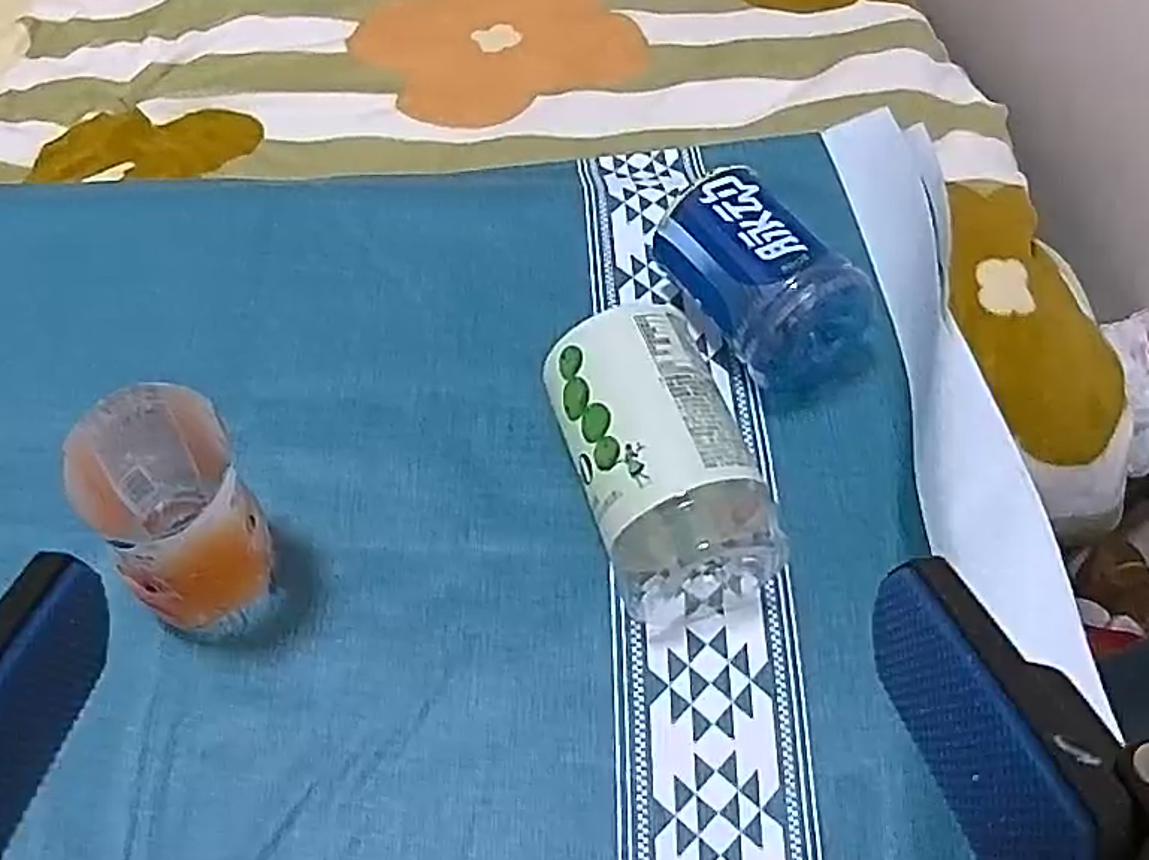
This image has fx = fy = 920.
Query: Imagine sliding the cup at x=151, y=477 to where the blue bottle at x=749, y=268 is: how far left/right, up/down and forward/back does it go, by the camera's axes? Report lengths in cm.
Result: 21.4 centimetres to the right, 7.0 centimetres up, 9.5 centimetres forward
Query: Is the blue bottle at x=749, y=268 less than 13 centimetres wide from edge to edge? Yes or no?
Result: yes
